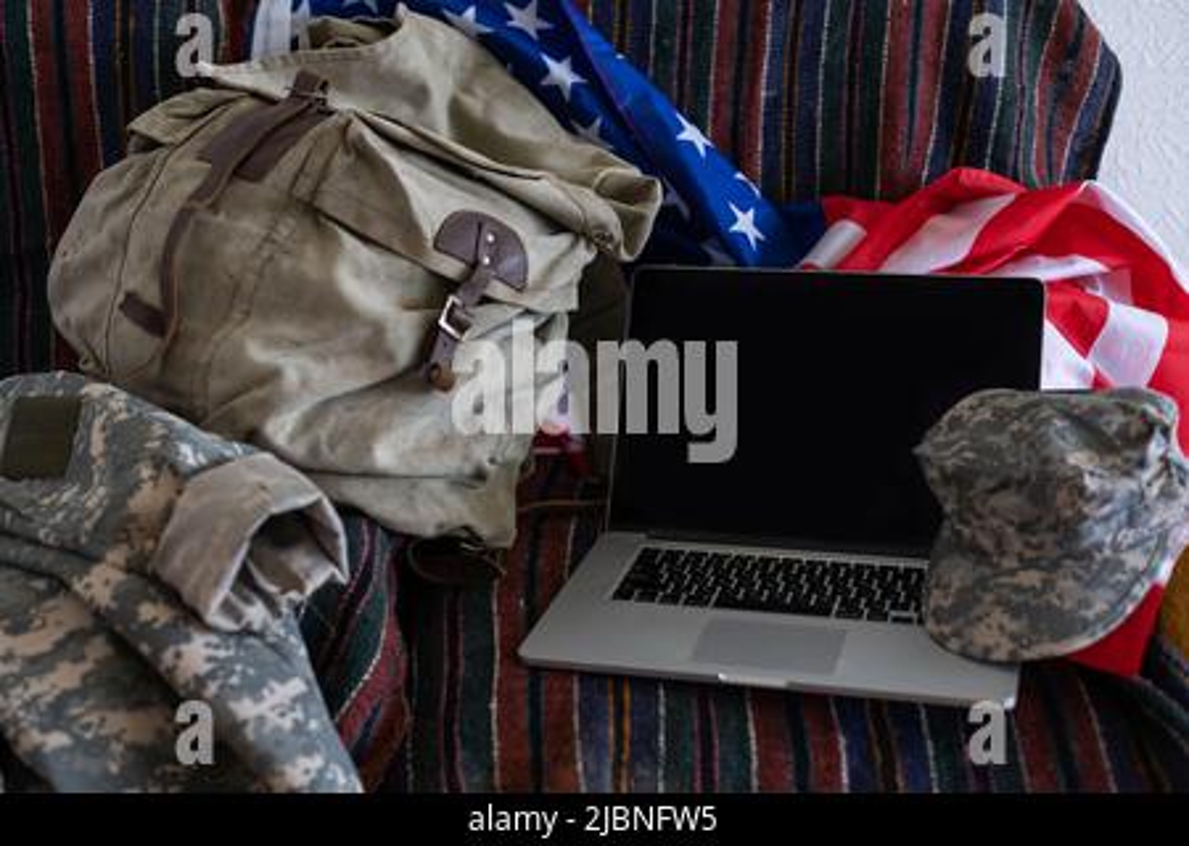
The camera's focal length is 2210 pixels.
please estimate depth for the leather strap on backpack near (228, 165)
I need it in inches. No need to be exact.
71in.

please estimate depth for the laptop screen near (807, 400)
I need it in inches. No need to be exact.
73in.

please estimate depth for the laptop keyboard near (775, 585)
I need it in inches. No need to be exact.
70in.

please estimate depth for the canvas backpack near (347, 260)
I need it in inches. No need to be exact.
70in.

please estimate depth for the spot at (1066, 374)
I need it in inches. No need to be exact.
74in.

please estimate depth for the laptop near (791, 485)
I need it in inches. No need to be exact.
73in.

